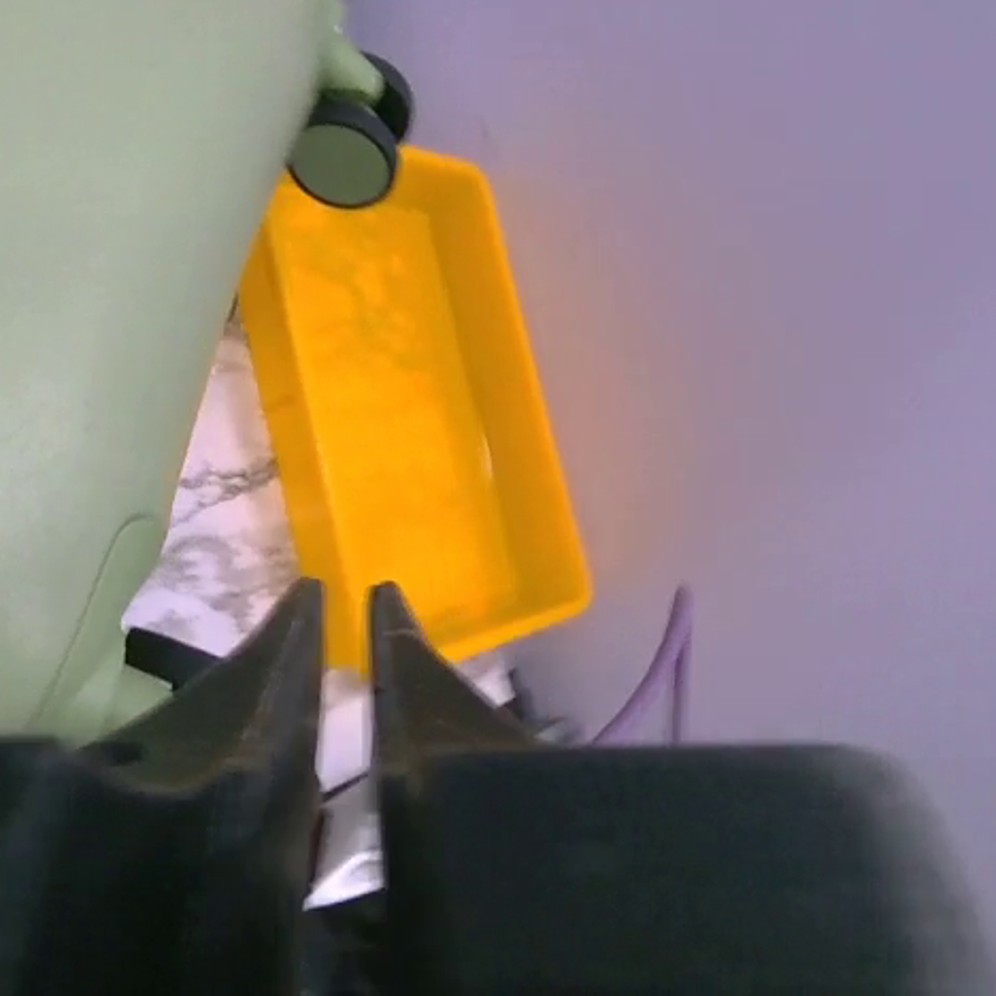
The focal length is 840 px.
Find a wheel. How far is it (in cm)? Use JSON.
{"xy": [345, 156], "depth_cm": 37.6}
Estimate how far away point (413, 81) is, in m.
0.730
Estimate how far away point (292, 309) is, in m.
0.505
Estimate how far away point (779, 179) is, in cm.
53.5
